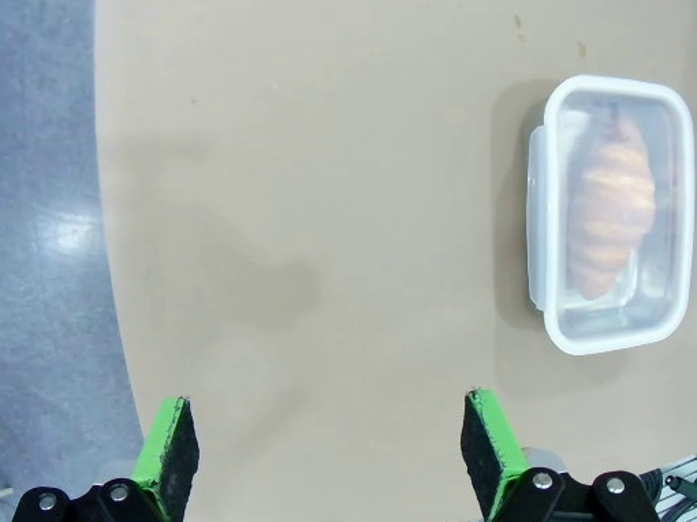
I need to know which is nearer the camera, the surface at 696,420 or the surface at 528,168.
the surface at 528,168
